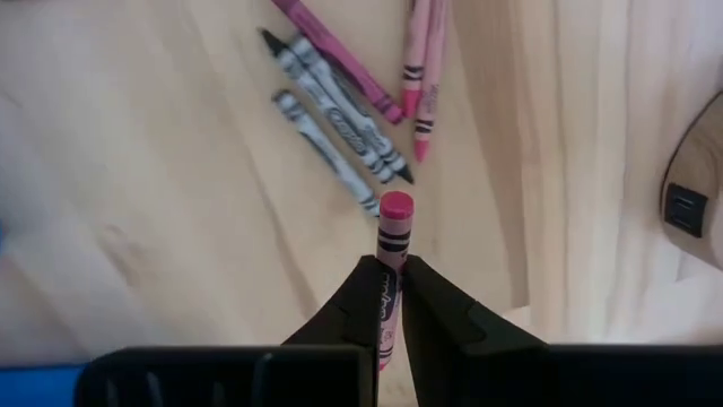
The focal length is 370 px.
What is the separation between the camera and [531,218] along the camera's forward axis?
0.736 feet

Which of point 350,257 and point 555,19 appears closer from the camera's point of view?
point 555,19

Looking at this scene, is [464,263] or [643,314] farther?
[643,314]

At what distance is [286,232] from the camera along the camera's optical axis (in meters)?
0.203

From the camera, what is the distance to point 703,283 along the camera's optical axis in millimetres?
273

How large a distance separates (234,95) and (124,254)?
0.106m

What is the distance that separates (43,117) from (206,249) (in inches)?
3.67

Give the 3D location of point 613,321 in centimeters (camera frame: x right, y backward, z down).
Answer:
(19.3, -27.7, 8.8)

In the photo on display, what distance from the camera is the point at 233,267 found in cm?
20.8

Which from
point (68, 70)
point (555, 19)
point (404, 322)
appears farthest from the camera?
point (555, 19)

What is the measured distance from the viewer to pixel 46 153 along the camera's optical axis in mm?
168

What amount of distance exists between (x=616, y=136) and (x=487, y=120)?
3.20 inches

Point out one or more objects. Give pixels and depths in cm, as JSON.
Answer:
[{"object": "pinkish-red crayon", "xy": [394, 226], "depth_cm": 9.4}, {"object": "wrapped shaft", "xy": [391, 269], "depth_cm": 10.0}]

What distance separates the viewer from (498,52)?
0.178 metres

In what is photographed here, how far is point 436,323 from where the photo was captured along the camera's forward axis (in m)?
0.072

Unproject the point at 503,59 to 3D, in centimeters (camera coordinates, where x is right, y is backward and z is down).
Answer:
(7.1, -18.0, -7.2)

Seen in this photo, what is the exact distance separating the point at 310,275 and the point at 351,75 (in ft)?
0.378

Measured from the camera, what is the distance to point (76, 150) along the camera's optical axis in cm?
16.9
